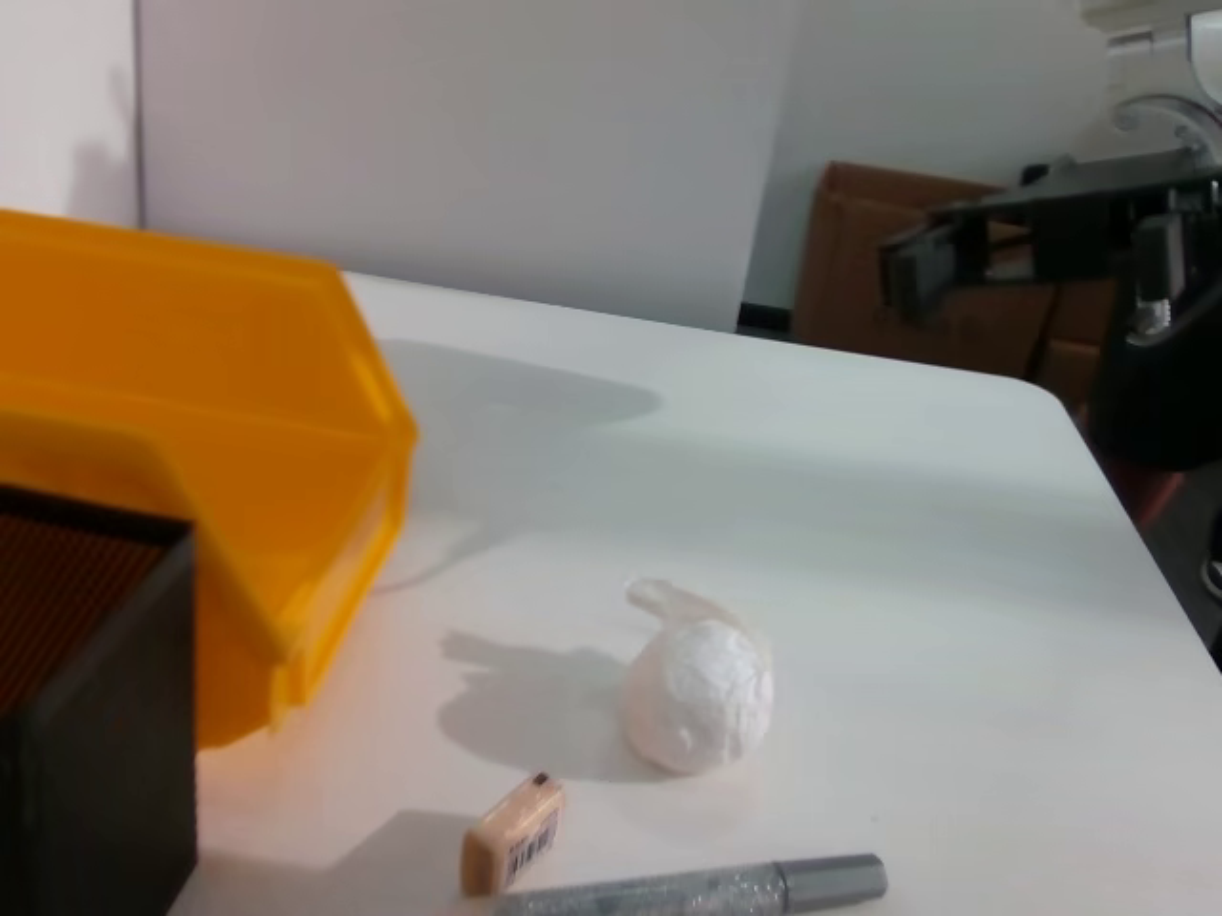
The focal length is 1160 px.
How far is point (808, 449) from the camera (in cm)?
60.1
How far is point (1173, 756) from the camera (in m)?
0.420
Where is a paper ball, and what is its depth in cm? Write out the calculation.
Location: (701, 699)
Endpoints: (692, 776), (703, 599)
Span in pixels = √((703 - 692)² + (776 - 599)²) = 177 px
Actual span ≈ 5.8 cm
Depth = focal length × actual span / span in pixels = 1160 × 5.8 / 177 = 38.0 cm
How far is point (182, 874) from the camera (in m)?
0.313
